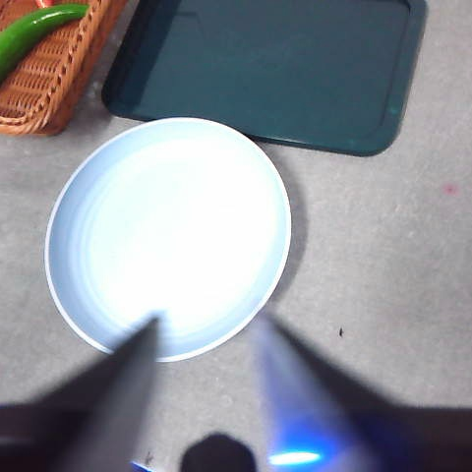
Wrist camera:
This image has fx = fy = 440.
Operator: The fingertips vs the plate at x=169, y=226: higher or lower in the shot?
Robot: Lower
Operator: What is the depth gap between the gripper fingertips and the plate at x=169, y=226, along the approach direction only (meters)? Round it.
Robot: 0.24
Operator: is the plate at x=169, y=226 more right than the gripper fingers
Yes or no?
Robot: No
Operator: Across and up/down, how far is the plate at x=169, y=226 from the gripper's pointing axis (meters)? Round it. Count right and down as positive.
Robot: -0.04, 0.05
